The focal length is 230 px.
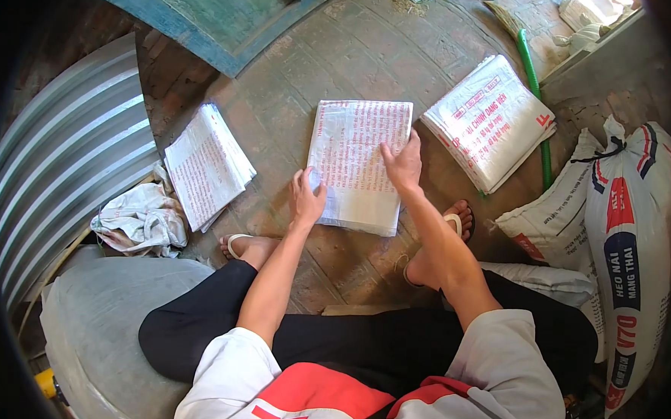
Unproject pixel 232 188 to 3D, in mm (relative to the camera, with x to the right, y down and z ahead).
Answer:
(-299, -61, 629)

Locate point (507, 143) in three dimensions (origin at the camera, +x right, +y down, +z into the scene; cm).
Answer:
(44.5, -17.5, 46.7)

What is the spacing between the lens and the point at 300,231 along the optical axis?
0.507 meters

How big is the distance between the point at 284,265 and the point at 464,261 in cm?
32.4

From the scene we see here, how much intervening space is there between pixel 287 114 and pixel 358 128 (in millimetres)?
238

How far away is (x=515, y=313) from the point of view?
0.209 meters

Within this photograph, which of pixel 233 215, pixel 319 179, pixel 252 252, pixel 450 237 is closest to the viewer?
pixel 450 237

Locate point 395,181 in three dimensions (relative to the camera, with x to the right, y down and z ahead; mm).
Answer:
(130, -61, 487)

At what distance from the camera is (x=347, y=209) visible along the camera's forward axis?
0.602 metres

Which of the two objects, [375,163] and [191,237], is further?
[191,237]

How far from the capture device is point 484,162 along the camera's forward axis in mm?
482

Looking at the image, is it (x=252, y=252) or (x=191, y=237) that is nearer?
(x=252, y=252)

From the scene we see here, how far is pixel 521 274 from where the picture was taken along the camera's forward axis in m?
0.361

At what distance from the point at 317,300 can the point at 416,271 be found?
32.5 cm

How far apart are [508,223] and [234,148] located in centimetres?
76.7

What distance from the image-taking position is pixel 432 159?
0.571m

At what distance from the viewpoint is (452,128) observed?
0.494 m

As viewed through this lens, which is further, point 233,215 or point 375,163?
point 233,215

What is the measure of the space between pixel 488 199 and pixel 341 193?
0.408m

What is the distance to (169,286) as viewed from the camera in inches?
17.12

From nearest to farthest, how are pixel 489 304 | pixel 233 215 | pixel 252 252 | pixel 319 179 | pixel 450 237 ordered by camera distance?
pixel 489 304
pixel 450 237
pixel 252 252
pixel 319 179
pixel 233 215

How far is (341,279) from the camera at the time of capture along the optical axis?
64.7 cm

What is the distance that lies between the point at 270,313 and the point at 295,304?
35.7cm
